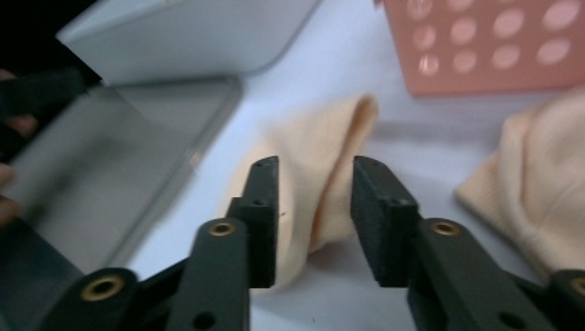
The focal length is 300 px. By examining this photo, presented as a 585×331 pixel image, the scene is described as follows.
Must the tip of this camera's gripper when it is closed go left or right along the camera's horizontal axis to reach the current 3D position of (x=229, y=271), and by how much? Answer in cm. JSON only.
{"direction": "left", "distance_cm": 2.1}

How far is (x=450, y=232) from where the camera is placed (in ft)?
0.222

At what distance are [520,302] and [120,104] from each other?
0.399m

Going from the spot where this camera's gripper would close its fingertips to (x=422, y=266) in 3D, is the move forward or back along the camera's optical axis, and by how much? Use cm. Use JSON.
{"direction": "back", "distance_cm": 4.8}

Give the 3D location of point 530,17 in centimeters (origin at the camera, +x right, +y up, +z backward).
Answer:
(9.0, 5.6, -11.1)

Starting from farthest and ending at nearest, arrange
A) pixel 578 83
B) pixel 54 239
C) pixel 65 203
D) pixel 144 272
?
pixel 65 203 → pixel 54 239 → pixel 144 272 → pixel 578 83

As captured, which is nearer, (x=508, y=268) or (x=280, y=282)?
(x=508, y=268)

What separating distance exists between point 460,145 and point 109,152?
29.3 centimetres

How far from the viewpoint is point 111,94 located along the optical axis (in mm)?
388

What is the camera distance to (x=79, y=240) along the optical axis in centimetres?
21.6

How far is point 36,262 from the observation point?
0.222 meters

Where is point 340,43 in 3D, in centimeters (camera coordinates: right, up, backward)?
(3.9, 9.6, -23.4)

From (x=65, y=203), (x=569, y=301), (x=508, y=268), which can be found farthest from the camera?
(x=65, y=203)

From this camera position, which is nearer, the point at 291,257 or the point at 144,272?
the point at 291,257

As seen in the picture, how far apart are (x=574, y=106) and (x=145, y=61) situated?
33.3cm

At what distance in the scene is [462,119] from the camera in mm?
144

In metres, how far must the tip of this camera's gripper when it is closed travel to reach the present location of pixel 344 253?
0.036

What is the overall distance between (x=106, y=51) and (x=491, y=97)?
14.10 inches

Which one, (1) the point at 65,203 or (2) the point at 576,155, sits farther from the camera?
(1) the point at 65,203

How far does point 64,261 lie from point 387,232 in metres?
0.232

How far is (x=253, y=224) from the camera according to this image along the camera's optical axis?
0.245 feet

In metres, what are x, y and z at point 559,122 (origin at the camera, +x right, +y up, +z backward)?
(0.109, 0.018, -0.120)

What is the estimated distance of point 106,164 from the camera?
27.2 centimetres

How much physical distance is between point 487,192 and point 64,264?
0.257 meters

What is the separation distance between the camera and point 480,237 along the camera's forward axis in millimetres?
110

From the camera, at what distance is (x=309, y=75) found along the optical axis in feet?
0.737

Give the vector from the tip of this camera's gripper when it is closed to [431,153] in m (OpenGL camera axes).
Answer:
(0.057, 0.014, -0.028)
